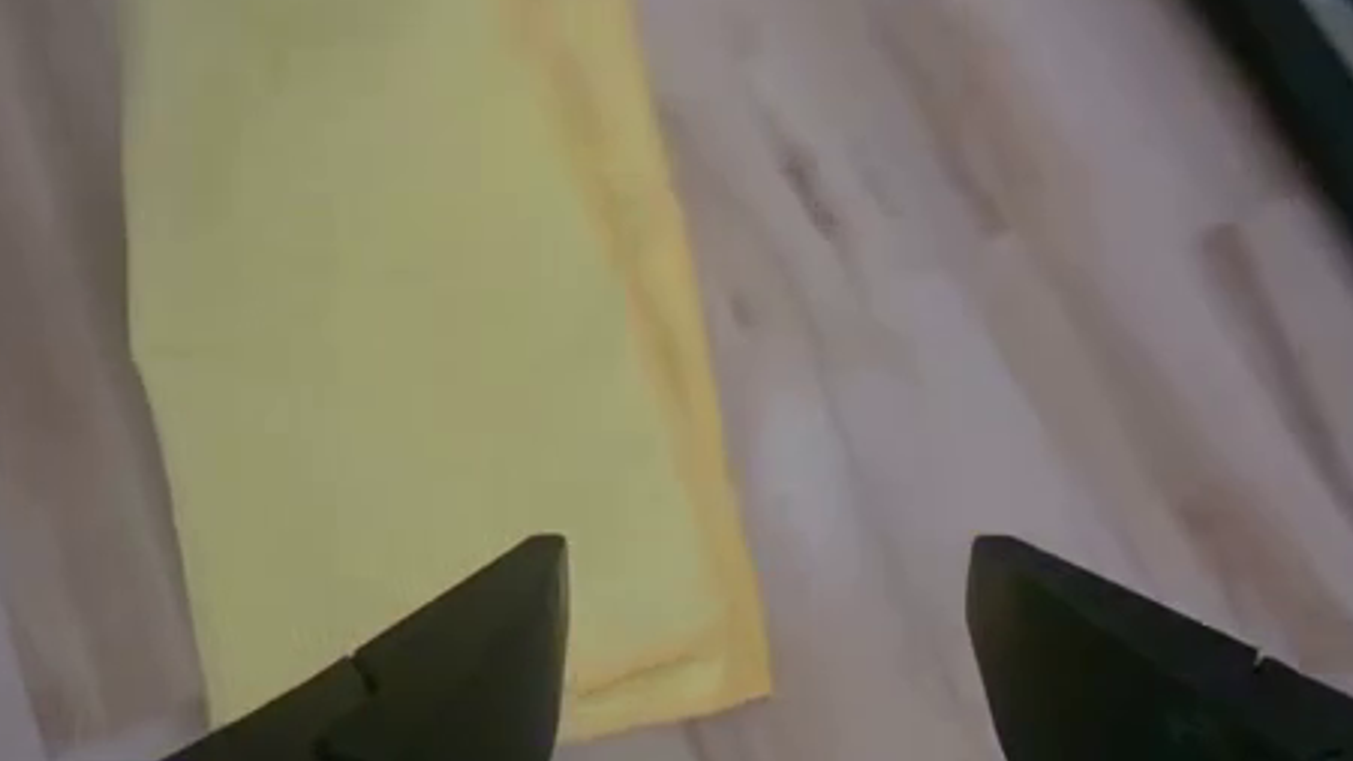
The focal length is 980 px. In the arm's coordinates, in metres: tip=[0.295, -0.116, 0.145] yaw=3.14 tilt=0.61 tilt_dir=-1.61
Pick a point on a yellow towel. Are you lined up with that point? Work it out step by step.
Yellow towel: at (422, 341)
Going straight down, the gripper lands at: (703, 620)
Offset right in the image ≈ -0.078 m
Offset up in the image ≈ 0.075 m
Image right, in the arm's axes = (cos(yaw), sin(yaw)) = (cos(3.14), sin(3.14)) = (-1.000, 0.002)
Image up, in the arm's axes = (-sin(yaw), cos(yaw)) = (-0.002, -1.000)
Move = offset right × image right + offset up × image up = -0.078 × (-1.000, 0.002) + 0.075 × (-0.002, -1.000) = (0.078, -0.075) m
Target = tip + move = (0.295, -0.116) + (0.078, -0.075) = (0.373, -0.191) m
Distance to move = √(0.078² + (-0.075)²) = 0.108 m
Lined up (within 0.02 m)? 0.108 ≥ 0.02, so no
